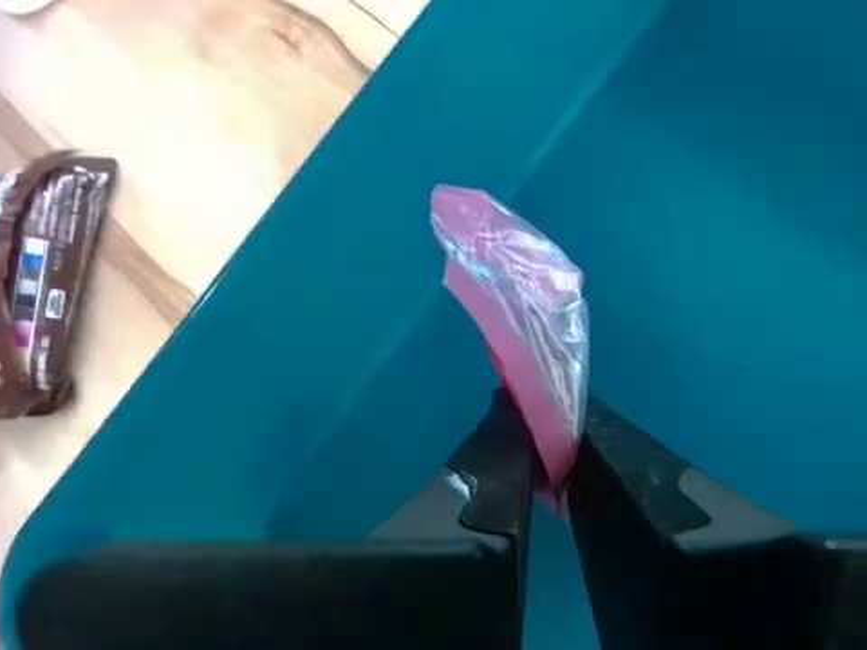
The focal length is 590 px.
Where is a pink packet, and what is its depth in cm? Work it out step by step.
Position in the image: (512, 280)
Opposite edges: (490, 344), (582, 297)
Size in pixels = √((582 - 490)² + (344 - 297)²) = 103 px
Physical size ≈ 1.7 cm
Depth = focal length · physical size / size in pixels = 590 · 1.7 / 103 = 9.7 cm
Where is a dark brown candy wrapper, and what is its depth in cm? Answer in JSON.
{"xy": [33, 217], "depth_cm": 19.1}
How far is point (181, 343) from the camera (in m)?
0.116
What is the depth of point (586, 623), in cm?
15.1
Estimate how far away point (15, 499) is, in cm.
20.2
